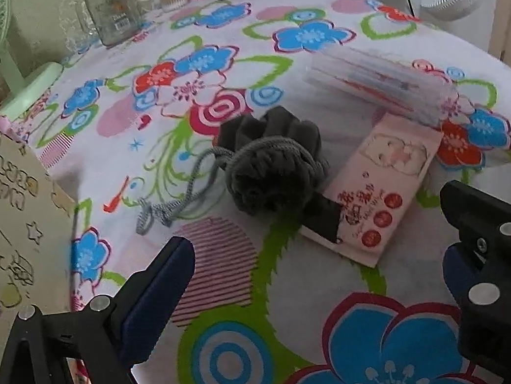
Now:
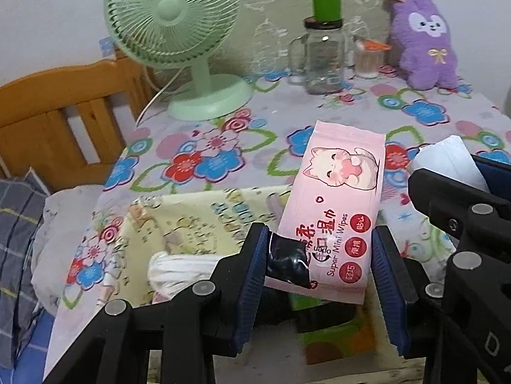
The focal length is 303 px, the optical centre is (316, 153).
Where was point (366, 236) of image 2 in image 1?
moved
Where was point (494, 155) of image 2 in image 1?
[303, 28]
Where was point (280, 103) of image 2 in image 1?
[78, 70]
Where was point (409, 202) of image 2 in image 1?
[148, 124]
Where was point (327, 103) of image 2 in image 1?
[119, 50]
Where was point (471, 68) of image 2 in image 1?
out of view
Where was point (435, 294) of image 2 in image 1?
on the gripper
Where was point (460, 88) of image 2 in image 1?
out of view
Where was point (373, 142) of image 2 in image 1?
moved
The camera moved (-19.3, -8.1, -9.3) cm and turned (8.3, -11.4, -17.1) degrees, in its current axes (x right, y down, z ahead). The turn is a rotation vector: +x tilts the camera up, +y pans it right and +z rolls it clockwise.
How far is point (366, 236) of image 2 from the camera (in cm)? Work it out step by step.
In image 1: it moved, so can't triangulate
Depth: about 11.9 cm
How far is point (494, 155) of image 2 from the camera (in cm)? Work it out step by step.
In image 1: (303, 28)
Lens distortion: too large to triangulate
Depth: about 40.9 cm
